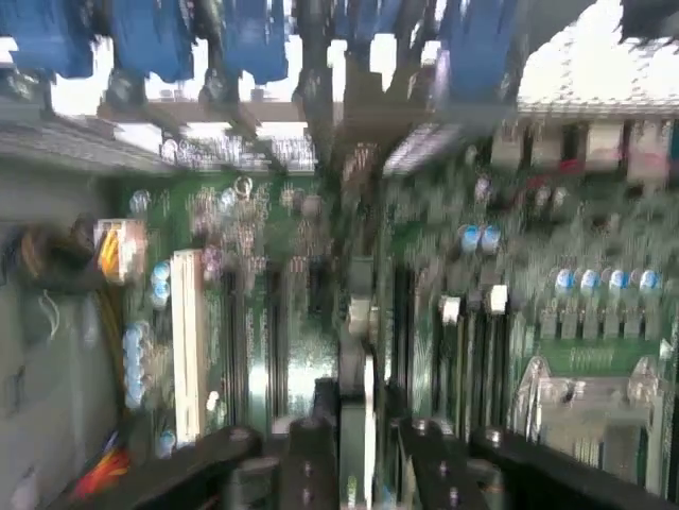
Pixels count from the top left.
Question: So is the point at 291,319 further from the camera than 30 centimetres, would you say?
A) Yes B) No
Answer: B

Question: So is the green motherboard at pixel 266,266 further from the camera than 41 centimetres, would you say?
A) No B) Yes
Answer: A

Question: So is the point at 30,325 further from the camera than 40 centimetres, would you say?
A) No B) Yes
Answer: A

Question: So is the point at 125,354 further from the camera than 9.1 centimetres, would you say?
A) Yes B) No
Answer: A

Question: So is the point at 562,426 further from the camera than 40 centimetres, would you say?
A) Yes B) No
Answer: B

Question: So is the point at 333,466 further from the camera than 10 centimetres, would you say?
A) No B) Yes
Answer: A

